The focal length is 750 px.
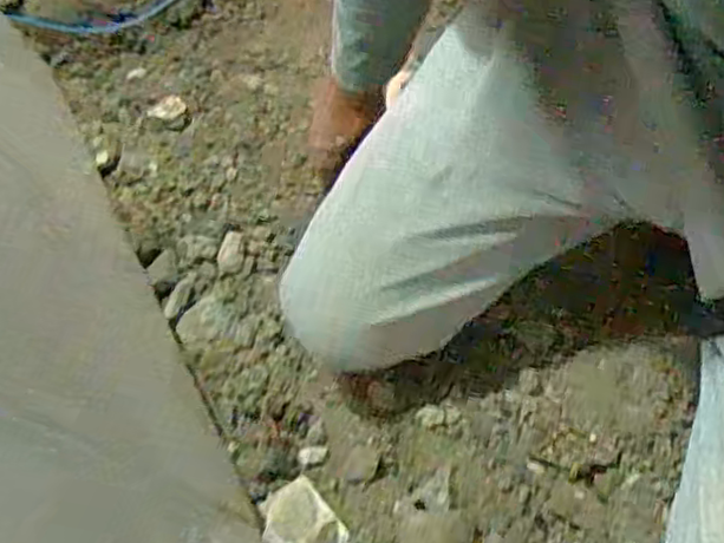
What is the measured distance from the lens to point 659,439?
1.932 ft

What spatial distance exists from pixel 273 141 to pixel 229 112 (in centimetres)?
7.4

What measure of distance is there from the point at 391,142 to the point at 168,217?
339mm

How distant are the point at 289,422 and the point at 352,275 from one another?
0.595 feet

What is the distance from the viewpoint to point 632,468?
583mm

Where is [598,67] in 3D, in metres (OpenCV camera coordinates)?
(0.162, -0.140, 0.490)

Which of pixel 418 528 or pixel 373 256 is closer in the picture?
pixel 373 256

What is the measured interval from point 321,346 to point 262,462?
0.135 m

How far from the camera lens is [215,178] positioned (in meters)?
0.823

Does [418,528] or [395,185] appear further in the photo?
[418,528]

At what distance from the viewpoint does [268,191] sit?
0.788 m

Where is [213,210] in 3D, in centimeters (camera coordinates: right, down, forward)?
(-15.2, -6.6, 80.3)

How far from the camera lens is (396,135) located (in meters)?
0.548

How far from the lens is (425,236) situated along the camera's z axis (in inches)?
20.89

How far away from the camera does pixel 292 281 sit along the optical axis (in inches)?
24.40

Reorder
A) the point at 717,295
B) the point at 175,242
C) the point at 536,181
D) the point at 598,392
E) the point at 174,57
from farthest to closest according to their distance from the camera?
the point at 174,57, the point at 175,242, the point at 598,392, the point at 536,181, the point at 717,295

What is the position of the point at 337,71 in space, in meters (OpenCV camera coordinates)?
(-0.021, -0.170, 0.626)

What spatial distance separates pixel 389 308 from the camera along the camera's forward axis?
1.820 ft

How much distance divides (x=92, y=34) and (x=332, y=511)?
26.59 inches

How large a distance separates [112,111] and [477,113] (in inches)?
20.61

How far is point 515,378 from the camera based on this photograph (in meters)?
0.640

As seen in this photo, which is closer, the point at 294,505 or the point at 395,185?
the point at 395,185

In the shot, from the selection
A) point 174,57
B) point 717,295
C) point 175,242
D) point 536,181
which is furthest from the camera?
point 174,57
